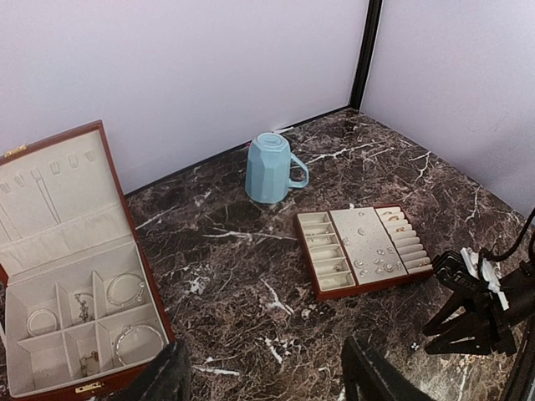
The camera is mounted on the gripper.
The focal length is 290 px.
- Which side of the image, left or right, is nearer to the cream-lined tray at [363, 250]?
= right
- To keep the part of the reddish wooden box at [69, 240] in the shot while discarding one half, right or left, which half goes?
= right
